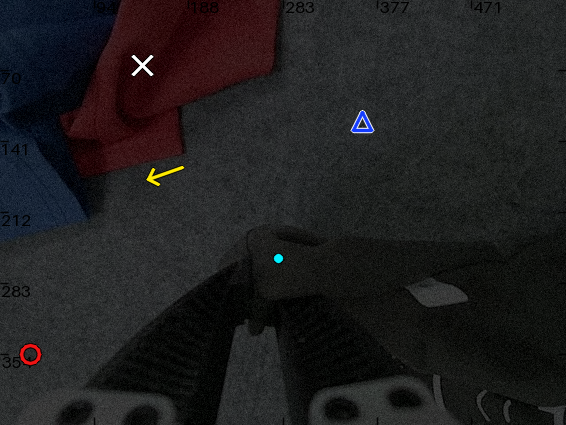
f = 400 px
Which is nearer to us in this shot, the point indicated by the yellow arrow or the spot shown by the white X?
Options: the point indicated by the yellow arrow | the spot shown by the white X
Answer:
the spot shown by the white X
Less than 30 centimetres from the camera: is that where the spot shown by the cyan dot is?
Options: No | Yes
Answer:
Yes
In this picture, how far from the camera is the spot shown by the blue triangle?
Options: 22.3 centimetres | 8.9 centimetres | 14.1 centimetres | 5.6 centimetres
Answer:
22.3 centimetres
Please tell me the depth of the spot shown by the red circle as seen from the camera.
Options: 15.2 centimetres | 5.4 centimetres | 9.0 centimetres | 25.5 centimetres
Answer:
25.5 centimetres
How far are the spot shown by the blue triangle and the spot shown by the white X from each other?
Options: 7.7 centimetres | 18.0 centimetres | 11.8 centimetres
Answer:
11.8 centimetres
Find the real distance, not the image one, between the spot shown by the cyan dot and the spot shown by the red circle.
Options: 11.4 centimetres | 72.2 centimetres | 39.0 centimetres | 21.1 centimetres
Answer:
21.1 centimetres
